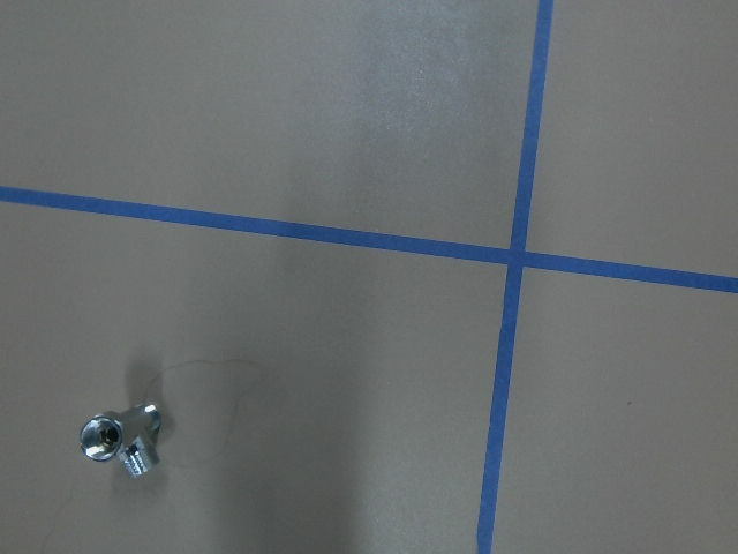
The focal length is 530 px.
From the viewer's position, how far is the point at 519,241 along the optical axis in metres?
0.350

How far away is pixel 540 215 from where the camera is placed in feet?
1.152

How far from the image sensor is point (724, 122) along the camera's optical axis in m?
0.351

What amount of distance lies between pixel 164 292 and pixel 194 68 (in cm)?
15.4

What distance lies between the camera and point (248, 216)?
35.6cm

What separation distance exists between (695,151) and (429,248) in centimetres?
18.7

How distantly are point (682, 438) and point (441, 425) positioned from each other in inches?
6.06

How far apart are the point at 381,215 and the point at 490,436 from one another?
0.527 ft

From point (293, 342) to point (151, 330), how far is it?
0.095 m

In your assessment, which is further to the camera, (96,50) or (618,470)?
(96,50)

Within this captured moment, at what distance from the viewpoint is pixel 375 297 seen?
35.1 centimetres

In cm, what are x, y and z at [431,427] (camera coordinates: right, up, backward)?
(4.0, -9.9, -34.4)

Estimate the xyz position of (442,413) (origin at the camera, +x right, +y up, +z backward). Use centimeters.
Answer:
(4.7, -9.0, -34.4)

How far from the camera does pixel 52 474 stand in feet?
1.143

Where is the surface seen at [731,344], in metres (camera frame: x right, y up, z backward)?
(0.234, -0.045, -0.342)

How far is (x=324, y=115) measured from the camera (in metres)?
0.359

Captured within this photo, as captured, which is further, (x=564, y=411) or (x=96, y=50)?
(x=96, y=50)

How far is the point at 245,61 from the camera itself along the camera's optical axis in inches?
14.30

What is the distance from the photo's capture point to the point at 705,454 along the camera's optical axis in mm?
338

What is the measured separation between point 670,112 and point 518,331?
0.178m
